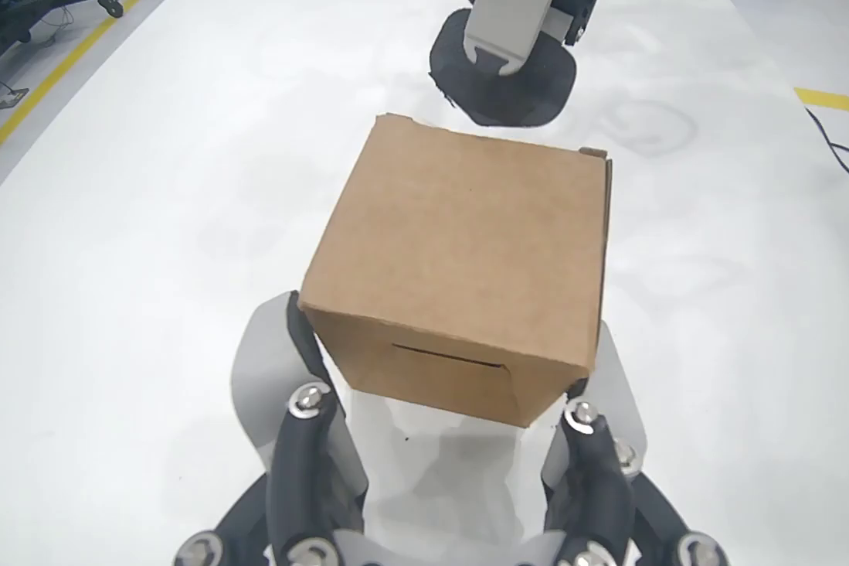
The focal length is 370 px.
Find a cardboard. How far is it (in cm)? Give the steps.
Pixel: (453, 282)
Endpoints: (319, 246), (601, 296)
Span in the image = sqrt((601 - 319)**2 + (296 - 246)**2) = 286 px
True span ~ 7.6 cm
Distance = focal length * true span / span in the image = 370 * 7.6 / 286 = 9.8 cm
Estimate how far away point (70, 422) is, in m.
0.157
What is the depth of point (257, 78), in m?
0.276
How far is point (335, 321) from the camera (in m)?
0.095
